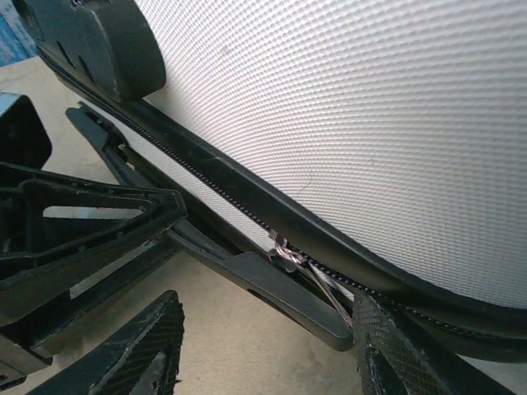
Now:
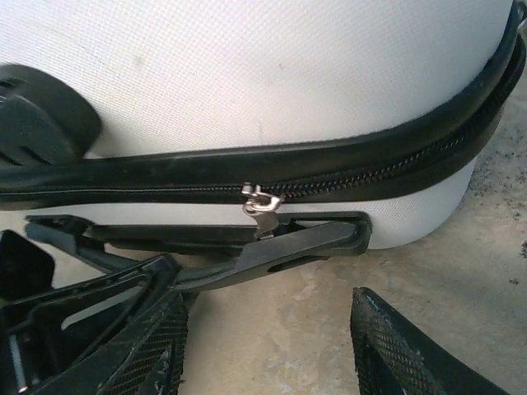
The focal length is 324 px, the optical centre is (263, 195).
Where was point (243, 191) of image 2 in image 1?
moved
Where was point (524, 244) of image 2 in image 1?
out of view
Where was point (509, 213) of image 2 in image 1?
out of view
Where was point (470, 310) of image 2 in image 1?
out of view
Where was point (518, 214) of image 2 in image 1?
out of view
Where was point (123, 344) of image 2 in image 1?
on the gripper
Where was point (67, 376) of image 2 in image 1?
on the gripper
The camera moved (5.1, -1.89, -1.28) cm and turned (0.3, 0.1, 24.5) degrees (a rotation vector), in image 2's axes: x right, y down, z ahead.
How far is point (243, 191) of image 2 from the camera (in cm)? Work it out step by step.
Same point in image 1: it moved, so can't triangulate
Estimated depth ~ 11.1 cm
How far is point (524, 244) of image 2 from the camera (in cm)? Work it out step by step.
Same point in image 1: out of view, so can't triangulate
Estimated depth ~ 16.8 cm
